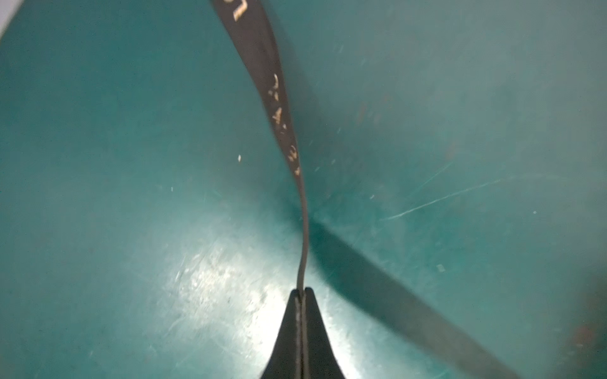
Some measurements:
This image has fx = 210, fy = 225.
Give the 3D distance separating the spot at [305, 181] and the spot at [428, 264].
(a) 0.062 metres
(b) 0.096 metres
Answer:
(b) 0.096 metres
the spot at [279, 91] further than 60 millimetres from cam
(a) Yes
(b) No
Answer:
(a) Yes
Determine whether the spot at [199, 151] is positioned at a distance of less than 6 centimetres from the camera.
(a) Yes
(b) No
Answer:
(b) No
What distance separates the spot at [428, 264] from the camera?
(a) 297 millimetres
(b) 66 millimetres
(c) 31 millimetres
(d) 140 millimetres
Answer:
(d) 140 millimetres
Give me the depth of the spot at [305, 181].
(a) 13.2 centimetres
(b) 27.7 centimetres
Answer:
(a) 13.2 centimetres
